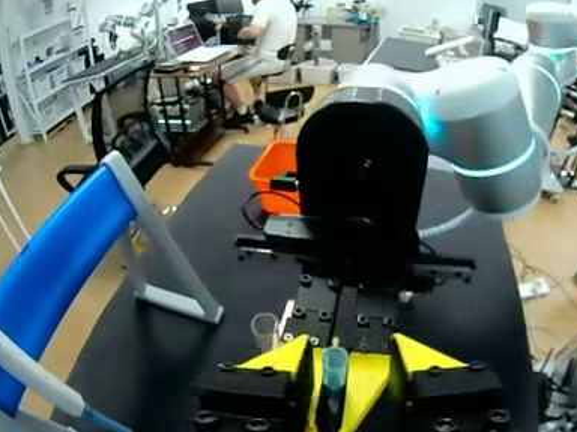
Tell me the distance from the viewpoint to the tube near (335, 366). In feet, please. Just the number. -> 0.4
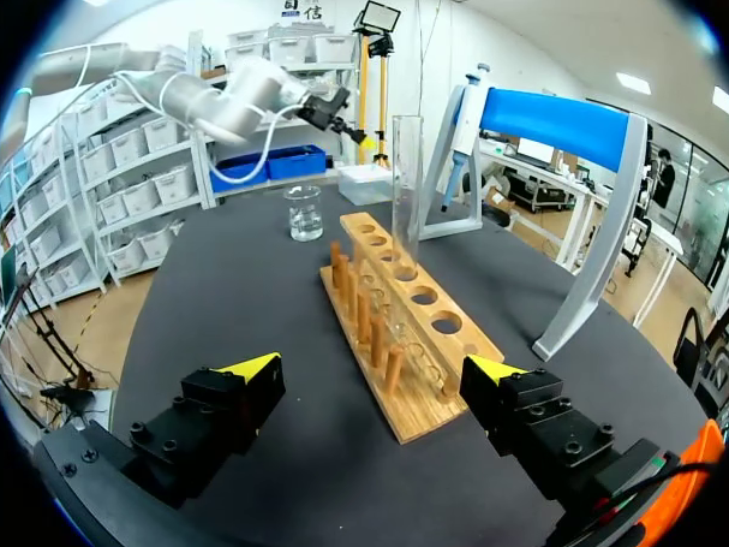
Tell me the distance from the viewpoint to the surface at (437, 66). In feet, please. Just the number. -> 6.4
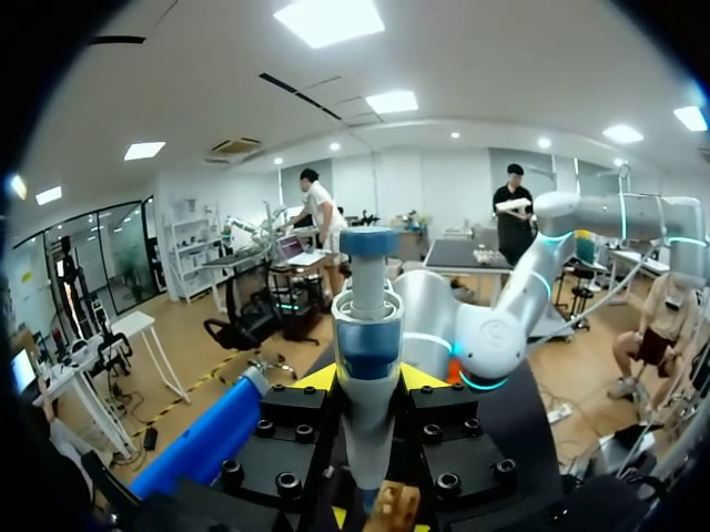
Tell me the distance from the viewpoint to the white-and-blue pipette near (366, 334). In feet, please. Just the number. -> 0.3
